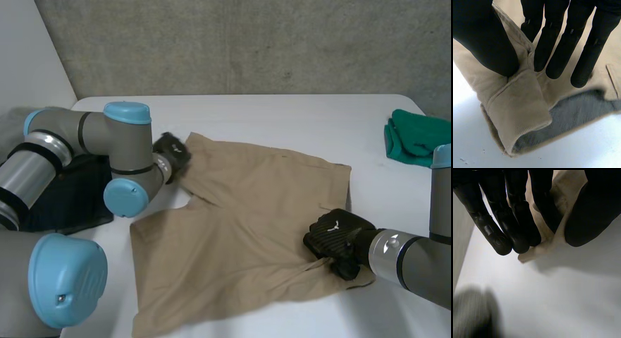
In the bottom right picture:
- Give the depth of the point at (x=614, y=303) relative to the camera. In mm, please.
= 116
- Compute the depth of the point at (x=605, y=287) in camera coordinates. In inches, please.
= 4.9
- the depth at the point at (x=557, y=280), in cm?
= 16.5
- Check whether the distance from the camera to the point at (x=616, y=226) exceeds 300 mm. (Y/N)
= N.
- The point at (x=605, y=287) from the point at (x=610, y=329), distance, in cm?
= 3.4
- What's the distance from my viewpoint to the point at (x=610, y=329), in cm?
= 11.2
